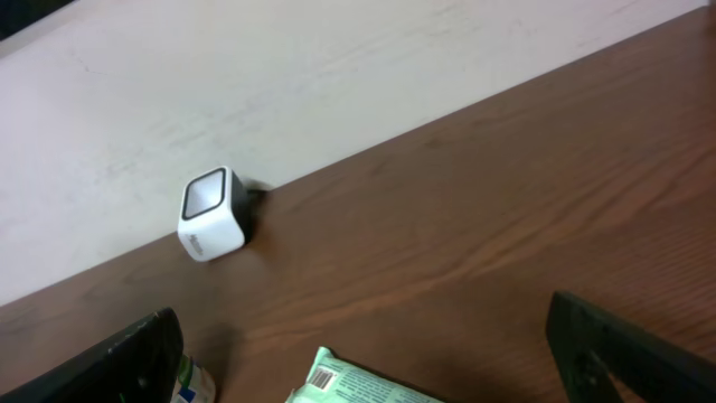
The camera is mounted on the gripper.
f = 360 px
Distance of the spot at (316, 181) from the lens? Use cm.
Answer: 58.3
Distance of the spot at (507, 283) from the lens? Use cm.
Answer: 28.5
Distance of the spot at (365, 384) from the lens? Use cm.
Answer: 24.2
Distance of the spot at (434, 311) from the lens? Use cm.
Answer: 29.3
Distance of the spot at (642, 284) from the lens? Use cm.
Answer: 23.9
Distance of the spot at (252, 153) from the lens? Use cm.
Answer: 60.4
